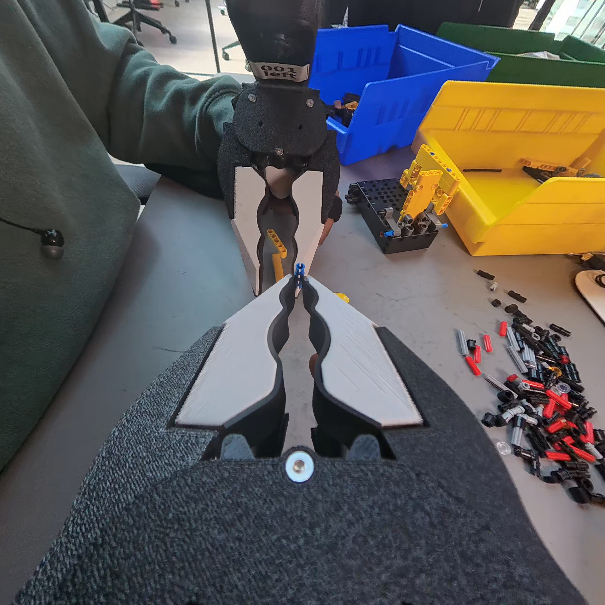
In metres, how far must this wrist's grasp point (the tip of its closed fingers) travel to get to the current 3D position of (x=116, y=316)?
0.177

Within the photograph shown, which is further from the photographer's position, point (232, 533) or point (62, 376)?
point (62, 376)

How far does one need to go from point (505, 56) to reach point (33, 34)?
59.6cm

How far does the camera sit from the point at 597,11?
3.490 metres

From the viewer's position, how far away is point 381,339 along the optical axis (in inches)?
3.56

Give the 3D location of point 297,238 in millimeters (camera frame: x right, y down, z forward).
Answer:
(-4, -52, 205)

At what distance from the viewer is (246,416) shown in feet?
0.213

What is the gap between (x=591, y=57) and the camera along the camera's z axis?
1.606ft

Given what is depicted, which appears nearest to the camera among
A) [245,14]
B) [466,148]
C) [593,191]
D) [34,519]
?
[245,14]

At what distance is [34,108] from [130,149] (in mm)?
135

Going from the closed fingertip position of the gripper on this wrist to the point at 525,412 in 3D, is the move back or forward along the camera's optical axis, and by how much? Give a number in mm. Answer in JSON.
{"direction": "forward", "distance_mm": 44}

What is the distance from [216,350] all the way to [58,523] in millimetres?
169

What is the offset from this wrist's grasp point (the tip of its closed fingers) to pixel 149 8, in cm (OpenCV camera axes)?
(-192.2, -367.8, 303.0)

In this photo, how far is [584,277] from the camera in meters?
0.280

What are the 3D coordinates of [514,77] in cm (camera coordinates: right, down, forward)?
(35.6, -37.9, 42.6)

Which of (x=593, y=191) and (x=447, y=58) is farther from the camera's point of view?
(x=447, y=58)

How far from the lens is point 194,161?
0.313 meters

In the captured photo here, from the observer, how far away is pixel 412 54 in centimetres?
47.1

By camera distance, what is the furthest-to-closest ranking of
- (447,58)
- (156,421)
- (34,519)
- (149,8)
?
(149,8) > (447,58) > (34,519) > (156,421)

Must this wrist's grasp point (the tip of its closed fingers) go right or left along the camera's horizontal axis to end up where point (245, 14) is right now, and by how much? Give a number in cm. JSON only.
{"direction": "left", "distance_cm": 2.6}

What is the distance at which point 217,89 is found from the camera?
0.874 ft

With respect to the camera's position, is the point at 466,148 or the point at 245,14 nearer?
the point at 245,14

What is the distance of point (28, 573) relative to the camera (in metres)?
0.134

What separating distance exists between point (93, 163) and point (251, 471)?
0.976ft

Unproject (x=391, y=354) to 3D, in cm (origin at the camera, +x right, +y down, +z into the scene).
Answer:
(2.9, 1.7, 8.4)

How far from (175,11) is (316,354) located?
5441 mm

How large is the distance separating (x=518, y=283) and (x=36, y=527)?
0.432 meters
